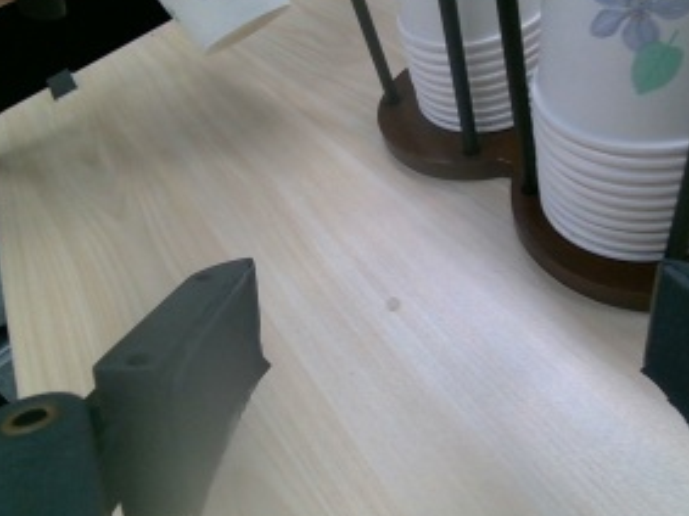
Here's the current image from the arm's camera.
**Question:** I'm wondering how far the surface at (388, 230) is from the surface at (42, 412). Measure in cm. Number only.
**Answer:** 18.0

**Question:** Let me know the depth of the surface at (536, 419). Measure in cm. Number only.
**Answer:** 16.2

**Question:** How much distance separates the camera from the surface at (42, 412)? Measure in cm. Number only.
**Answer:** 6.7

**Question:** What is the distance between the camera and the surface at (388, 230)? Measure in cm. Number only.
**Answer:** 23.6

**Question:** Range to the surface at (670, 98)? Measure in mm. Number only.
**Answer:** 125

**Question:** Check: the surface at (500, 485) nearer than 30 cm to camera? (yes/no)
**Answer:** Yes

